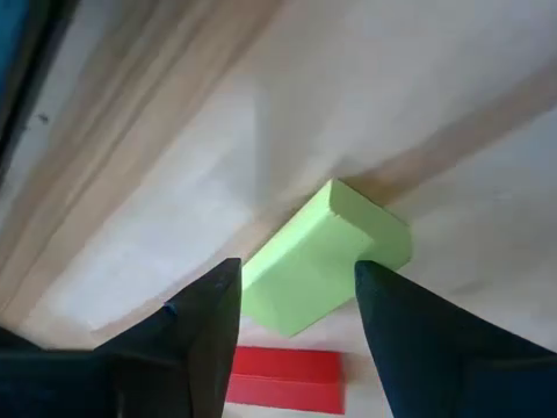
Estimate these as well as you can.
(1) If I tell someone to run a cable straight from the camera to one object, which needs less cable, the yellow-green block at pixel 341,231 or the red block at pixel 289,379?
Solution: The yellow-green block.
(2) Would the red block at pixel 289,379 need a longer hook than the yellow-green block at pixel 341,231 to pull it in to the camera?
Solution: Yes.
(3) Scrolling through this picture from its lower end, which of the red block at pixel 289,379 or the yellow-green block at pixel 341,231 do you come across first?
Solution: The red block.
